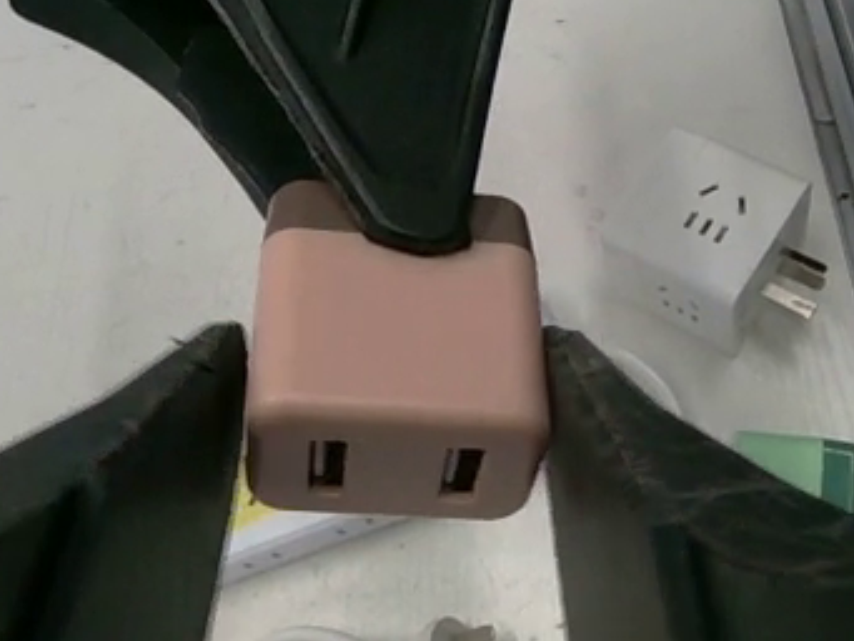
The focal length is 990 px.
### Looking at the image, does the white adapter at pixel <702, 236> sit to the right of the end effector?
Yep

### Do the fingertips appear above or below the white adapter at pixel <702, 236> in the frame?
Below

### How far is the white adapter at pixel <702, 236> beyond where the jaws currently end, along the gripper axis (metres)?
0.154 metres

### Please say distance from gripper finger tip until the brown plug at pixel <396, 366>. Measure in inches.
0.9 inches

